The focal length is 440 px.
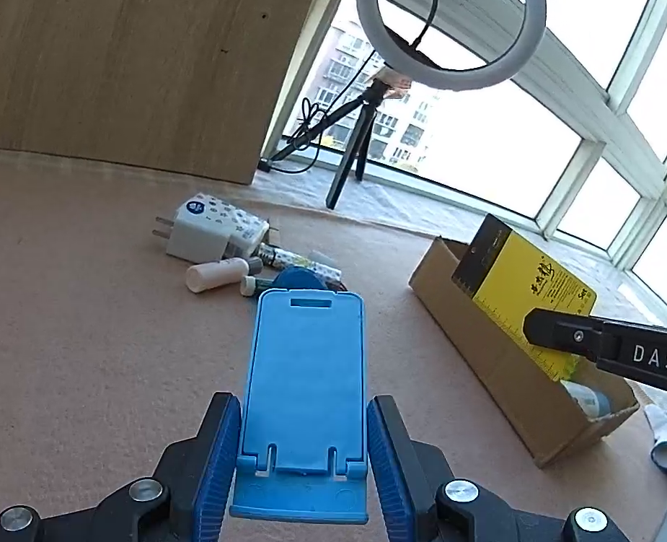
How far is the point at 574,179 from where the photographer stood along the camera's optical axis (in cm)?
110.1

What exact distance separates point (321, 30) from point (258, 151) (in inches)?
7.98

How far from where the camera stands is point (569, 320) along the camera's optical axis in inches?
7.50

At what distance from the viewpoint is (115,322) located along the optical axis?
26.2cm

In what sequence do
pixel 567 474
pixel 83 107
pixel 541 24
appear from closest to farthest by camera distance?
pixel 567 474 < pixel 83 107 < pixel 541 24

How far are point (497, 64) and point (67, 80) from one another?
52.6 cm

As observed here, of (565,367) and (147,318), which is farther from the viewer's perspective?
(147,318)

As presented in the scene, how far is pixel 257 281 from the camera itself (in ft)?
1.159

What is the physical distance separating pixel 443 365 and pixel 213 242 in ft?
0.753

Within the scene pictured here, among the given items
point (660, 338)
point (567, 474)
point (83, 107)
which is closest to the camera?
point (660, 338)

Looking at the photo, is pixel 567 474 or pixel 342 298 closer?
pixel 342 298

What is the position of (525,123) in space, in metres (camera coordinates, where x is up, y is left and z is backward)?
(0.350, -0.459, -0.950)

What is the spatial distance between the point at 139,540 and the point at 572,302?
8.28 inches

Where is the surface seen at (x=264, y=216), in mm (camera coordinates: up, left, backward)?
(59, 75, -480)

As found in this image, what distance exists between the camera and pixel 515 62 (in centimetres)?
51.2

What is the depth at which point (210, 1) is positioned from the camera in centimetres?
41.1

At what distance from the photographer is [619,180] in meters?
1.334

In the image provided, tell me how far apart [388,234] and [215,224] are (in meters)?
0.297

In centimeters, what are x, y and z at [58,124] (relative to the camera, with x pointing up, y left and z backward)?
(15.9, 28.8, -38.8)

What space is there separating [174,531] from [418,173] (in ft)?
2.944

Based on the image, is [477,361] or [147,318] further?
[477,361]

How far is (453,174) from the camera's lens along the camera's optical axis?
0.952m

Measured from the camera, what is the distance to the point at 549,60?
76.0cm
